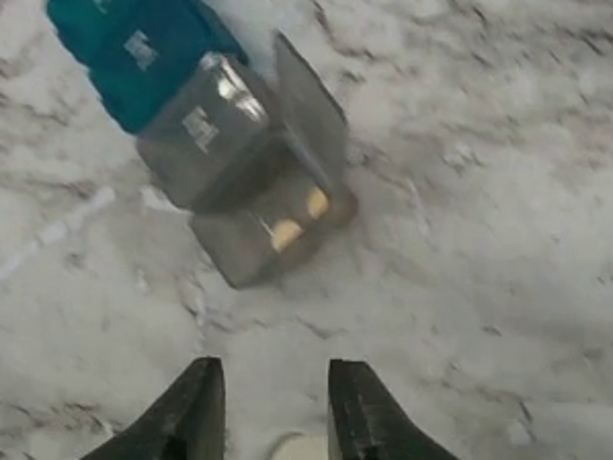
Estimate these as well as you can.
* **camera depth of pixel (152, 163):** 23 cm
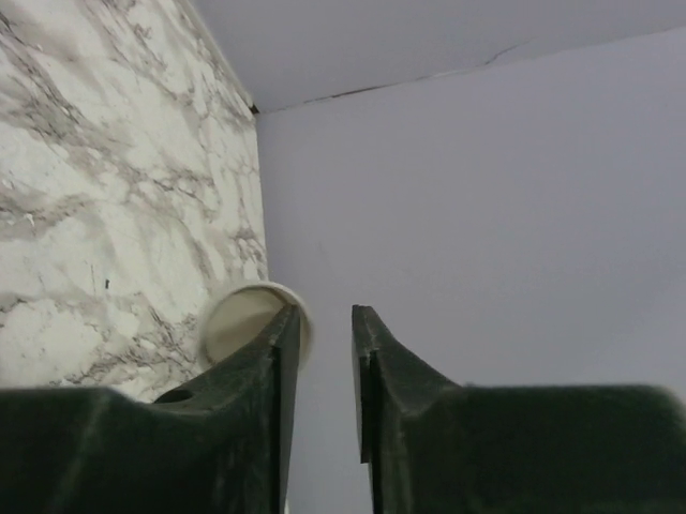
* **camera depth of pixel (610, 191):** 61 cm
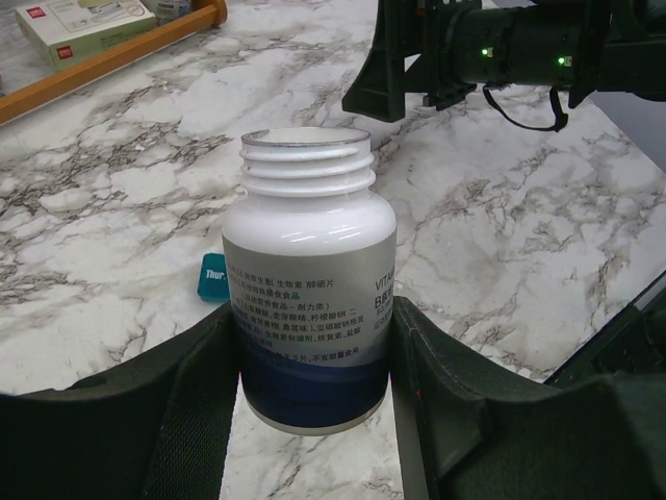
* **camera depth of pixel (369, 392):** 12 cm
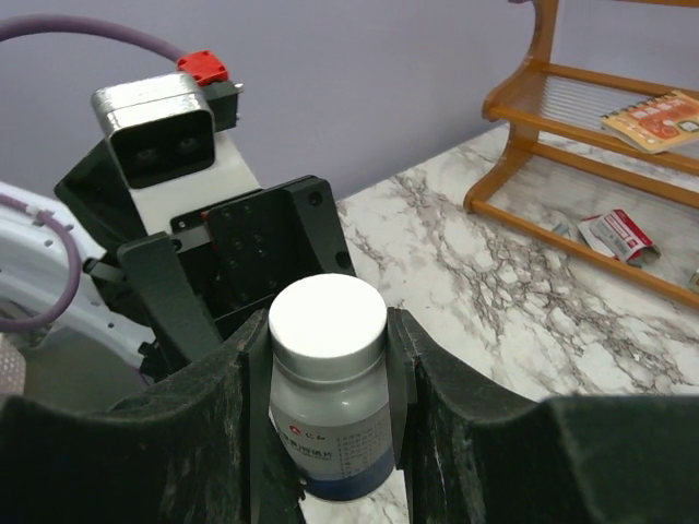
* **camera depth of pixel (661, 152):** 45 cm
